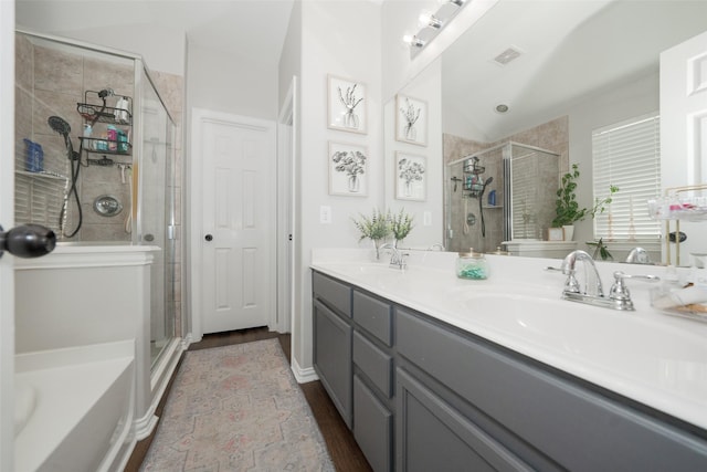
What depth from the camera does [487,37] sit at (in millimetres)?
1286

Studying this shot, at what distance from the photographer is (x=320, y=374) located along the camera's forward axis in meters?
1.67

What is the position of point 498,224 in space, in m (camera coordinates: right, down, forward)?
(0.65, -0.05, 1.23)

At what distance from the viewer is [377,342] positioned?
1.02 meters

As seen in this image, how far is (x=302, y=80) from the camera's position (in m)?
1.89

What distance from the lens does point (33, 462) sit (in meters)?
0.74

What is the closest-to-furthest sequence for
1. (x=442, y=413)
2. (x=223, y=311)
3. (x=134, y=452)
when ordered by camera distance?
(x=442, y=413) < (x=134, y=452) < (x=223, y=311)

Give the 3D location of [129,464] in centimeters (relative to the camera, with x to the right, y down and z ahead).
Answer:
(-99, 101, 122)

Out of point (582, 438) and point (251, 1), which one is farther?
point (251, 1)

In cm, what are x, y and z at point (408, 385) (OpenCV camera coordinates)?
(16, 44, 82)

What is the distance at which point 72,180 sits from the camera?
1.63m

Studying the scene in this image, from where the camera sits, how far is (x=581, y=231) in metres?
0.92

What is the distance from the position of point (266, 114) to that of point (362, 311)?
8.40ft

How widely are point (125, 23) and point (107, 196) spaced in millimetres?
1651

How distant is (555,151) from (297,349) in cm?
187

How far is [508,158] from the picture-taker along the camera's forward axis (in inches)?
46.2

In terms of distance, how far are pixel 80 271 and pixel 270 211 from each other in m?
1.70

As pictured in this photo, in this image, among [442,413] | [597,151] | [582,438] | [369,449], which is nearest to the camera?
[582,438]

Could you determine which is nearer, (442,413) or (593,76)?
(442,413)

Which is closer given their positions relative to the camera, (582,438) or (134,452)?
(582,438)

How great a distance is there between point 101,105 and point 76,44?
35 cm

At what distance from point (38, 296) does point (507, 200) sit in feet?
7.05

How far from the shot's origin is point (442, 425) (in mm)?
692
